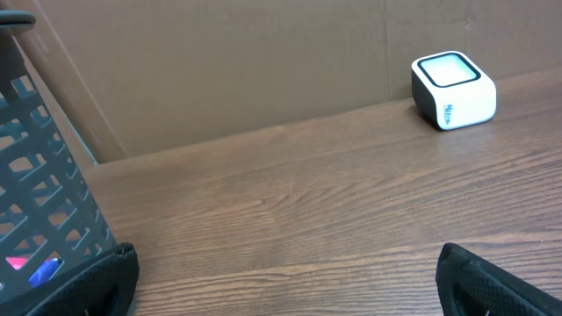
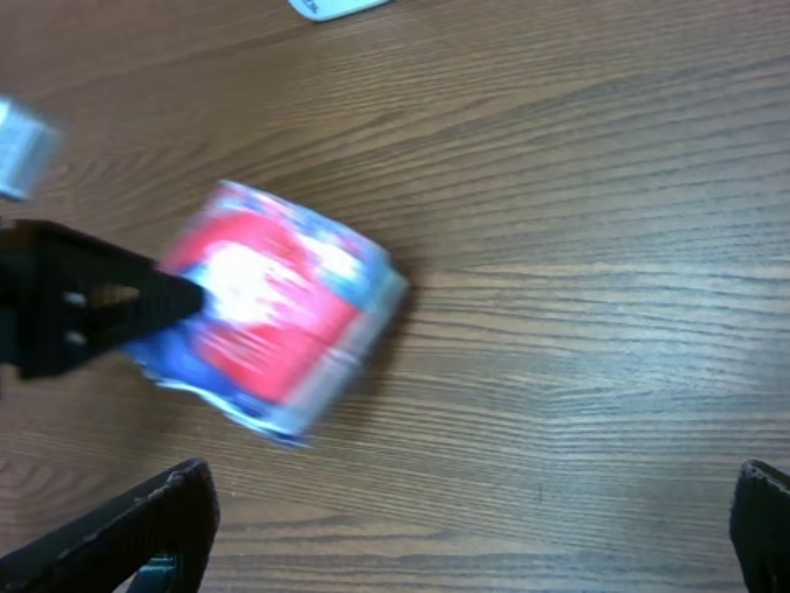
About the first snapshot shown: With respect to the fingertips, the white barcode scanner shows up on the right side of the frame.
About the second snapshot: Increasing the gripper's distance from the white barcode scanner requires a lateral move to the right.
